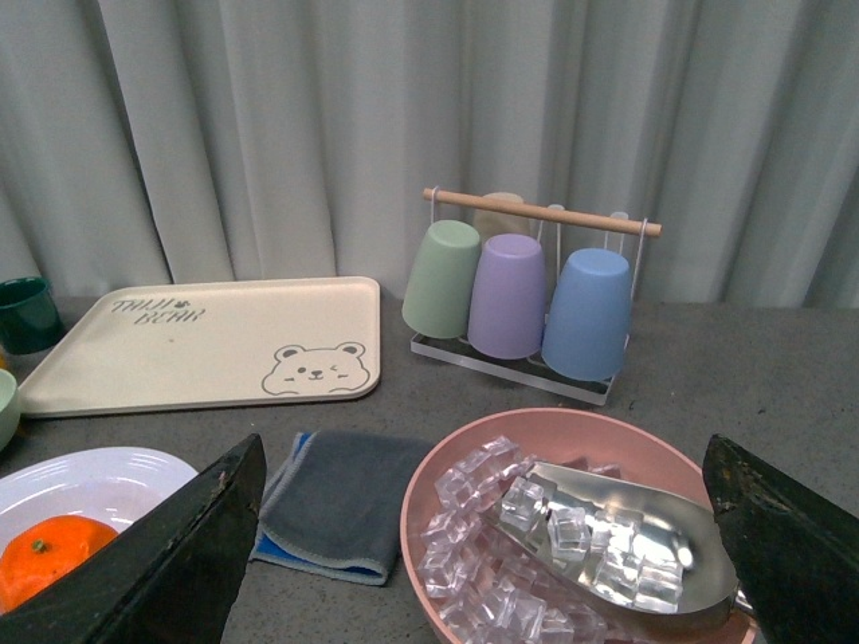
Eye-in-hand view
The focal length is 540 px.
The sideways correction needed to align the end effector with the metal scoop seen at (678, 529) is 135 millimeters right.
Judging by the wrist camera, the tool tip reaches alignment with the metal scoop by moving down.
Projected onto the approach axis, the distance from the fingertips to the metal scoop comes to 132 millimeters.
